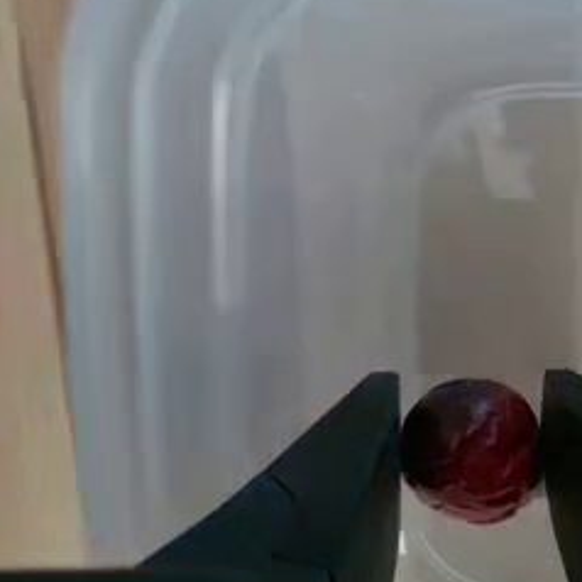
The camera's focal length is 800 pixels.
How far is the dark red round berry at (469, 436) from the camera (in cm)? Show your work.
Real span ≈ 1.8 cm
Endpoints: (469, 380), (469, 522)
Apparent span = 522 - 380 = 142 px
Depth = focal length × real span / apparent span = 800 × 1.8 / 142 = 10.1 cm
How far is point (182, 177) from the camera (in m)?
0.121
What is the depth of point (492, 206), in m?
0.113
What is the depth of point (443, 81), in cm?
11.0
